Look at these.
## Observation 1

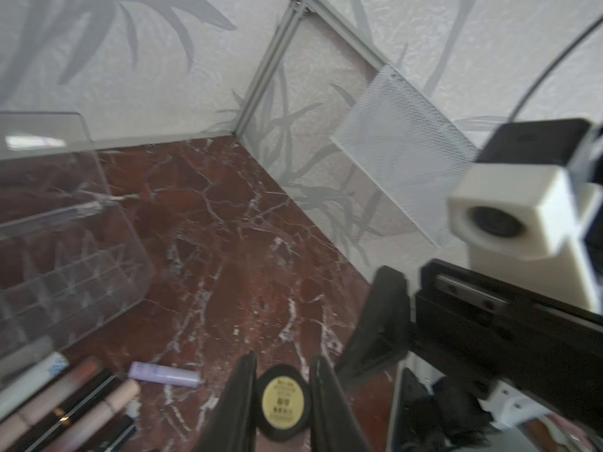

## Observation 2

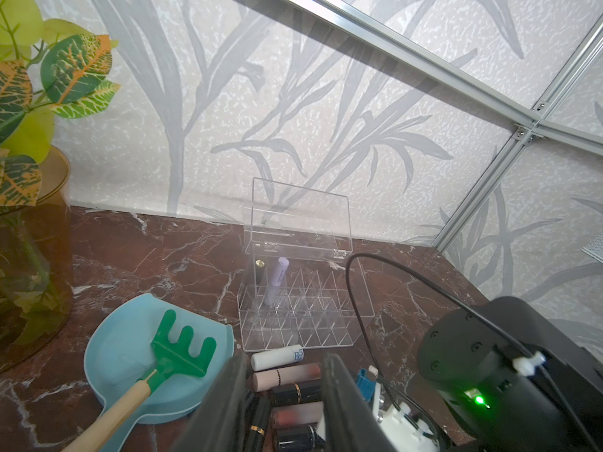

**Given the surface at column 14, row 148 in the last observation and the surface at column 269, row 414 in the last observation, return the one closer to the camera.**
surface at column 14, row 148 in the last observation

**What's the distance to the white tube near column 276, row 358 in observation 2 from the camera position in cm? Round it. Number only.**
32

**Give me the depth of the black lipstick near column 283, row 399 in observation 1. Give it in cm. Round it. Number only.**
8

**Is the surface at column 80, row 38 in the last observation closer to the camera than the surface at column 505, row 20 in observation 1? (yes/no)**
Yes

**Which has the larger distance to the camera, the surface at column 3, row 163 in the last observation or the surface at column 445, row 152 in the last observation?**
surface at column 445, row 152 in the last observation

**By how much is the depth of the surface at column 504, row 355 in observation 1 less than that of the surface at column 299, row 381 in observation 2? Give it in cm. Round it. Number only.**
16

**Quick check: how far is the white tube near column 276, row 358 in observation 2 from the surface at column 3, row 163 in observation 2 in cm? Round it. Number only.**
30

